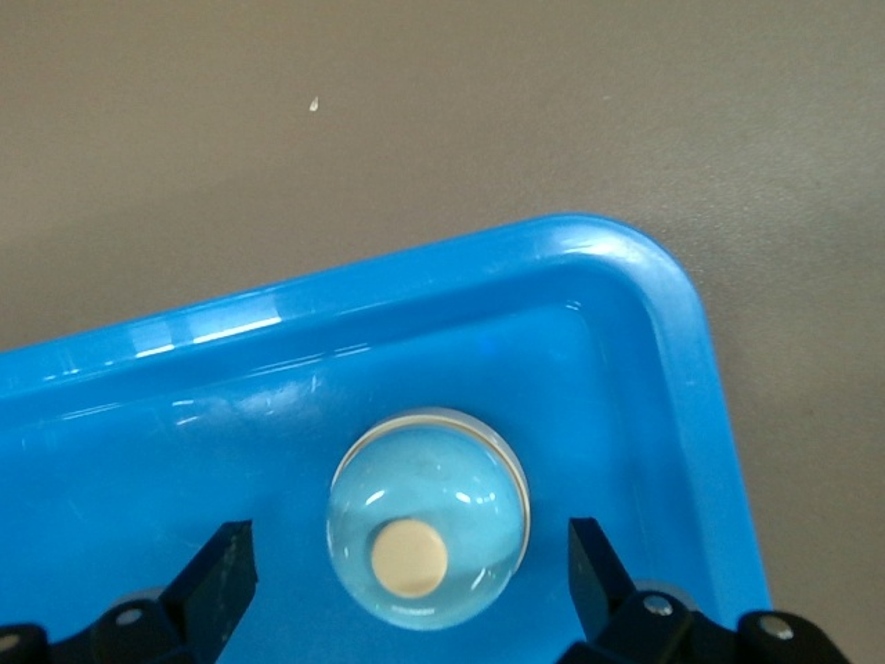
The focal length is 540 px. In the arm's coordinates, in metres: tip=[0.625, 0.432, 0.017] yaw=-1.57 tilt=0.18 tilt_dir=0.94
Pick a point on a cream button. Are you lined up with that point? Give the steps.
Cream button: pixel (410, 556)
Going straight down, the gripper lands at: (410, 528)
Gap right in the picture ~ 0.005 m
Gap up in the picture ~ 0.002 m
Picture right, in the arm's axes = (cos(yaw), sin(yaw)) = (cos(-1.57), sin(-1.57)) = (0.001, -1.000)
Picture up, in the arm's axes = (-sin(yaw), cos(yaw)) = (1.000, 0.001)
Move = gap right * picture right + gap up * picture up = 0.005 * (0.001, -1.000) + 0.002 * (1.000, 0.001) = (0.002, -0.005) m
Goal = tip + move = (0.625, 0.432) + (0.002, -0.005) = (0.627, 0.427) m
Length of the move = sqrt(0.002**2 + (-0.005)**2) = 0.005 m
Lined up (within 0.02 m)? 0.005 < 0.02, so yes
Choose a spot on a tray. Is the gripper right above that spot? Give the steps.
Tray: pixel (161, 428)
Going straight down, the gripper lands at: (410, 528)
Gap right in the picture ~ -0.093 m
Gap up in the picture ~ 0.027 m
Picture right, in the arm's axes = (cos(yaw), sin(yaw)) = (cos(-1.57), sin(-1.57)) = (0.001, -1.000)
Picture up, in the arm's axes = (-sin(yaw), cos(yaw)) = (1.000, 0.001)
Move = gap right * picture right + gap up * picture up = -0.093 * (0.001, -1.000) + 0.027 * (1.000, 0.001) = (0.027, 0.093) m
Goal = tip + move = (0.625, 0.432) + (0.027, 0.093) = (0.652, 0.525) m
Length of the move = sqrt(0.027**2 + 0.093**2) = 0.097 m
Lined up (within 0.02 m)? 0.097 >= 0.02, so no
